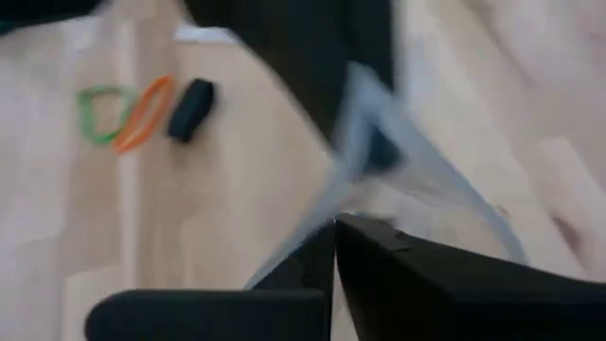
farther one between point column 561, row 104 and point column 156, row 40: Point column 156, row 40.
measured distance point column 472, row 120 to point column 246, row 24: 225 mm.
point column 310, row 184 or point column 246, row 24 farther away: Point column 310, row 184.
